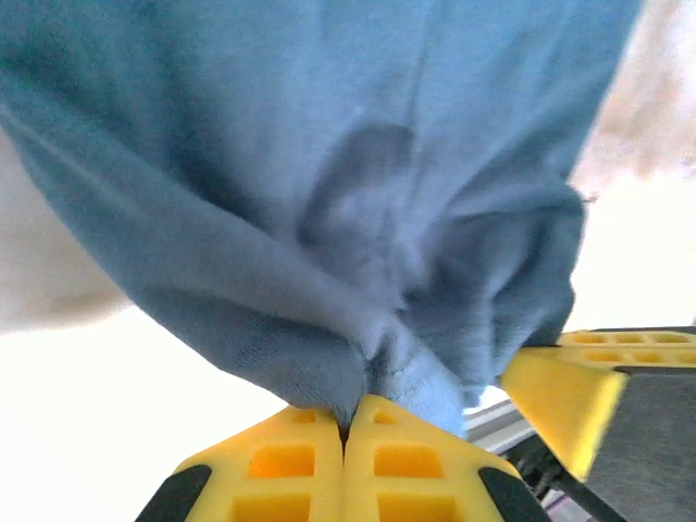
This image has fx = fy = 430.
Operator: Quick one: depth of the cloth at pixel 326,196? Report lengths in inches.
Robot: 4.6
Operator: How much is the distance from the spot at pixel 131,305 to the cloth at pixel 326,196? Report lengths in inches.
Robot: 2.2
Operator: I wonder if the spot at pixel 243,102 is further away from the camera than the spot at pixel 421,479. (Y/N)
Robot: Y
